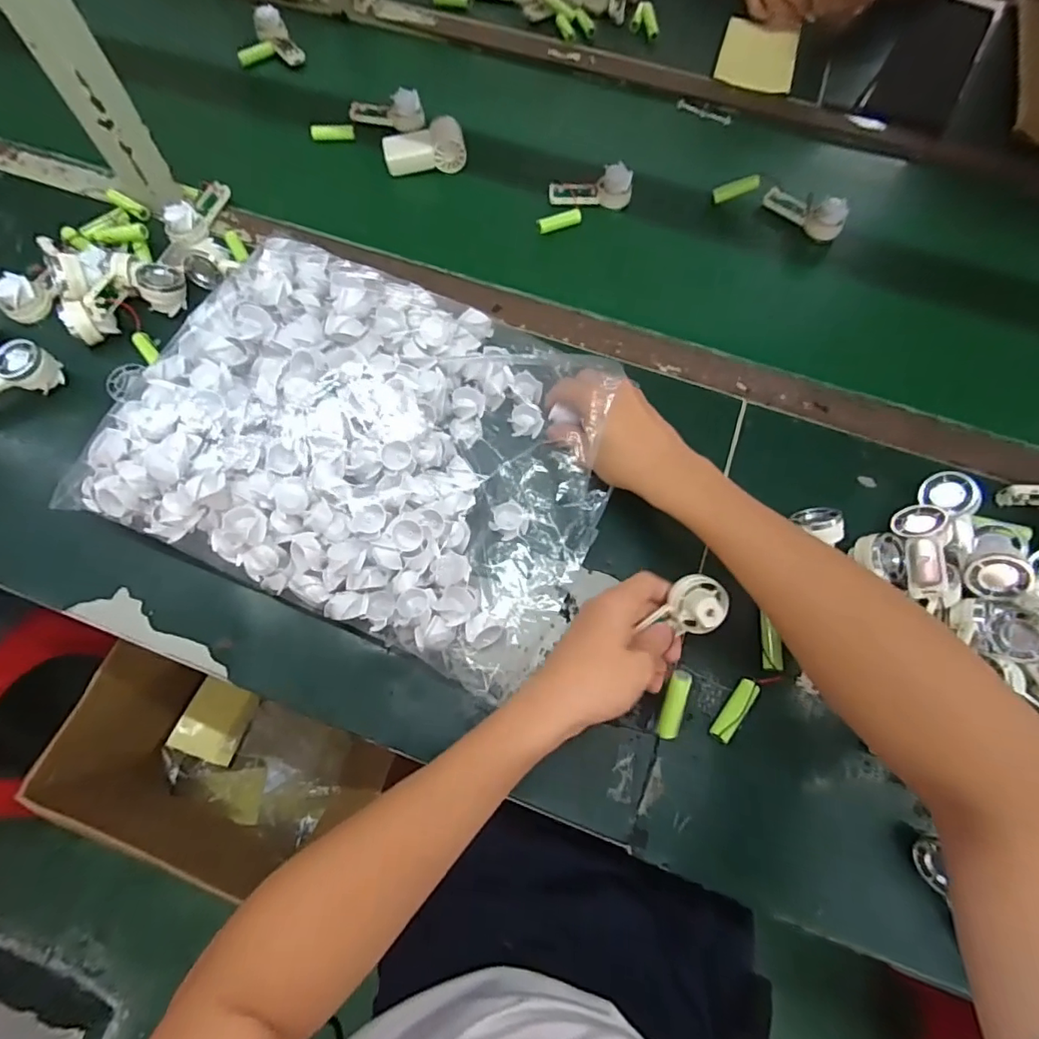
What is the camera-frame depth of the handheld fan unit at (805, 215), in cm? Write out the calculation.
Opposite edges: (761, 204), (846, 219)
True size across the line of sight ≈ 10.0 cm
Size in pixels = √((846 - 761)² + (219 - 204)²) = 86 px
Focal length ≈ 530 px
Distance = focal length × true size / size in pixels = 530 × 10.0 / 86 = 61.6 cm
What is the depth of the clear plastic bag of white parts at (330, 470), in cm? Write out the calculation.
Opposite edges: (114, 391), (571, 599)
True size across the line of sight ≈ 41.4 cm
Size in pixels = √((571 - 114)² + (599 - 391)²) = 502 px
Distance = focal length × true size / size in pixels = 530 × 41.4 / 502 = 43.7 cm
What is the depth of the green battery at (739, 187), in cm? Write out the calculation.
Opposite edges: (712, 198), (760, 179)
True size across the line of sight ≈ 6.2 cm
Size in pixels = √((760 - 712)² + (198 - 179)²) = 52 px
Distance = focal length × true size / size in pixels = 530 × 6.2 / 52 = 63.2 cm
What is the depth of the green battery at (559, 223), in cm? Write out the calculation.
Opposite edges: (537, 228), (581, 214)
True size across the line of sight ≈ 5.3 cm
Size in pixels = √((581 - 537)² + (228 - 214)²) = 46 px
Distance = focal length × true size / size in pixels = 530 × 5.3 / 46 = 61.1 cm
